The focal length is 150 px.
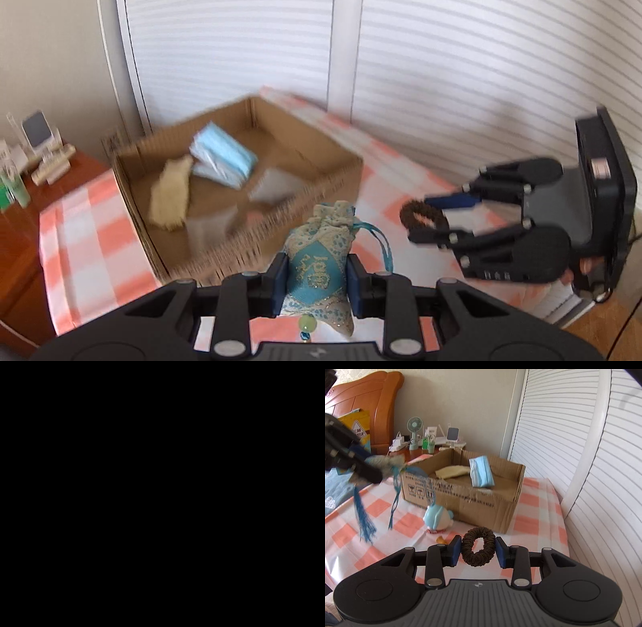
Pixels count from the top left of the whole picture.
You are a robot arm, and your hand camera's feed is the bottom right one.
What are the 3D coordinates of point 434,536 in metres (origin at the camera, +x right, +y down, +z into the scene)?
(-0.080, 0.057, 0.259)

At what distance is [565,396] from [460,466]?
1.680 feet

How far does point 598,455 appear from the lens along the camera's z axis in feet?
0.873

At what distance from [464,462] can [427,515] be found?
11.59 inches

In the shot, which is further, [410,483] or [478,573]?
[410,483]

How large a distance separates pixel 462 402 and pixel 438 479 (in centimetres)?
78.5

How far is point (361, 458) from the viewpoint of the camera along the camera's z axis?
0.368 feet

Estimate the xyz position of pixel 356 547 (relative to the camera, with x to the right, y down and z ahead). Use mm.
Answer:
(-228, 79, 198)

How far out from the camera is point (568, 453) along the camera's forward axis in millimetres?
432

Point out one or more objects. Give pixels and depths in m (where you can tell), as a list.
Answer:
- brown hair scrunchie (478, 552)
- wooden side table (413, 454): 0.749 m
- checked tablecloth (531, 525): 0.311 m
- blue face mask (481, 474): 0.382 m
- beige cloth (452, 472): 0.411 m
- box (483, 498): 0.249 m

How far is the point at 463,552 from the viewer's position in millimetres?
134

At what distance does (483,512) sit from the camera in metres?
0.264

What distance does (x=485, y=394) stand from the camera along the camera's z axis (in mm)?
820

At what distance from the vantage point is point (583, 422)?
33.2 cm

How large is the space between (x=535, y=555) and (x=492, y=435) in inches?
42.56

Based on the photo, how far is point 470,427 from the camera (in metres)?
0.967

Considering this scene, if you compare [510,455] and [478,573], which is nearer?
[478,573]

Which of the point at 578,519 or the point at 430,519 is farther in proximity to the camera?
the point at 578,519
